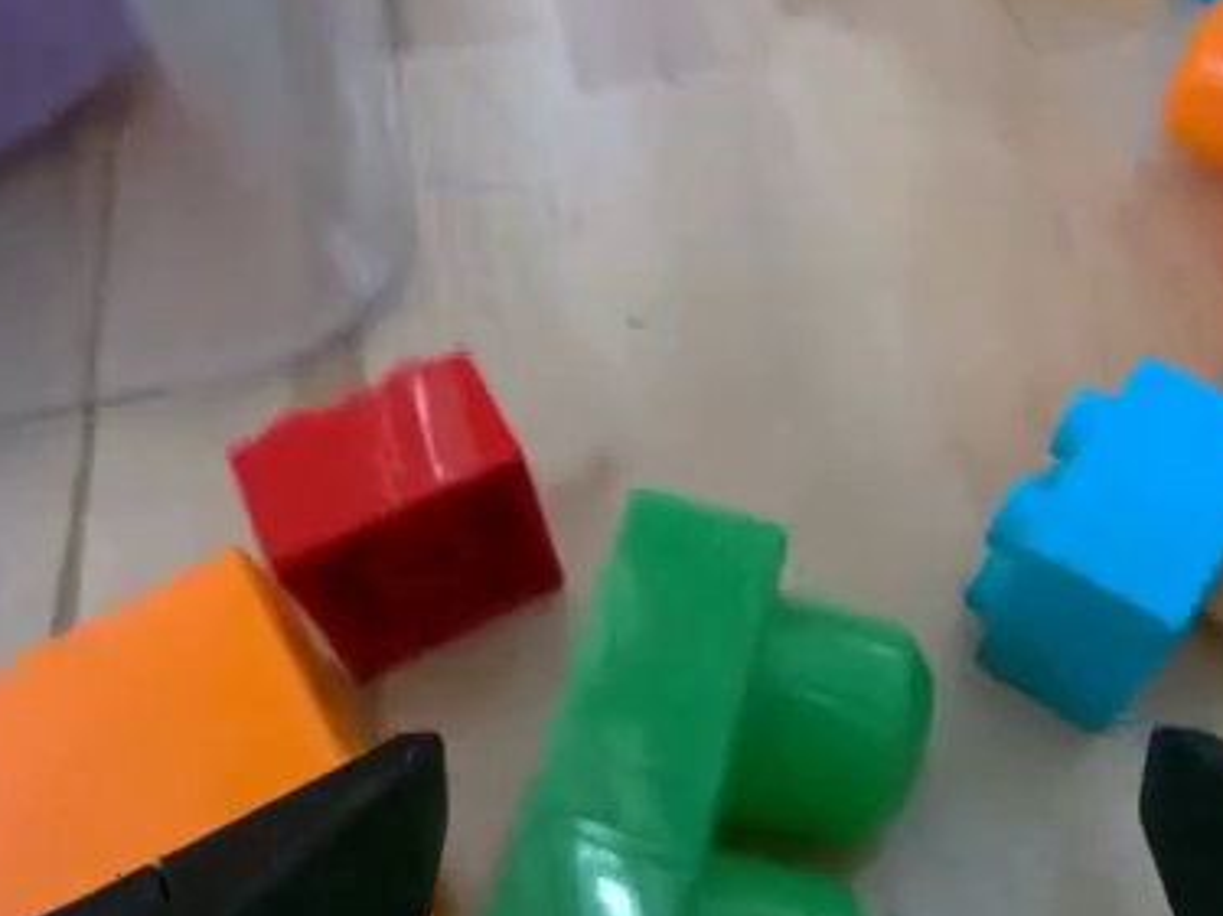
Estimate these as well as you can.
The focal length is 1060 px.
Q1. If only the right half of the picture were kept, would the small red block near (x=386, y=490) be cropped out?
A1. yes

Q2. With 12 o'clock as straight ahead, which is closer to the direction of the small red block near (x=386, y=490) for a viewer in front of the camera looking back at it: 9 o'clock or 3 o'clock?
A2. 3 o'clock

